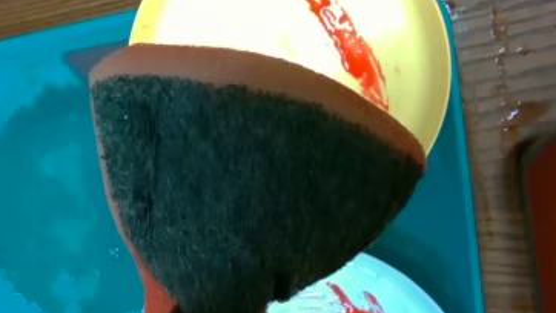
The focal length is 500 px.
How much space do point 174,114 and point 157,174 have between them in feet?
0.033

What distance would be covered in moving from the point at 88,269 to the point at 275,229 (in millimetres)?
324

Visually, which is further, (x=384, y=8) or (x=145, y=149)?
(x=384, y=8)

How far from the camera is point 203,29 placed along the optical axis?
12.09 inches

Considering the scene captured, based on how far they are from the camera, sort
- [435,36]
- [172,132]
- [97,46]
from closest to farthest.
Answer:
[172,132], [435,36], [97,46]

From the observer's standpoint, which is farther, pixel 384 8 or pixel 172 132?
pixel 384 8

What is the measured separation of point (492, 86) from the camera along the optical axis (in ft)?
0.980

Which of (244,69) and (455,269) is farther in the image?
(455,269)

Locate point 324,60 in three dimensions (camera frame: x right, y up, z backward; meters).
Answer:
(0.027, 0.057, -0.301)

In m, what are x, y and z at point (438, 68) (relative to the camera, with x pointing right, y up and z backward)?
(0.086, 0.048, -0.285)

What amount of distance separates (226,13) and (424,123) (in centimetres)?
13.3

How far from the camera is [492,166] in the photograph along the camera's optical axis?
30.4 cm

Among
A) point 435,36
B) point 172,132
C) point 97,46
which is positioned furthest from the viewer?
point 97,46

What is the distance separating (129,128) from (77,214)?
0.309 m

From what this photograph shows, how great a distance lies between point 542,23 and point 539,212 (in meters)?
0.104

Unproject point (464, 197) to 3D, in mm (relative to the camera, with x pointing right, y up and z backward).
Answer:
(103, -23, -295)

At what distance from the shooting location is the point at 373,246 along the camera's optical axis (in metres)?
0.319

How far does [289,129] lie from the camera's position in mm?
77

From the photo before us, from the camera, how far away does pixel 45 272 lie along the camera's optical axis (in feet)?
1.209

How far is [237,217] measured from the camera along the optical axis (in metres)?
0.079

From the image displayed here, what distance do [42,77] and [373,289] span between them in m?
0.272

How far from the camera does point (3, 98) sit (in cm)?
35.7

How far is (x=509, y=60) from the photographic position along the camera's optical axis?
0.296 metres
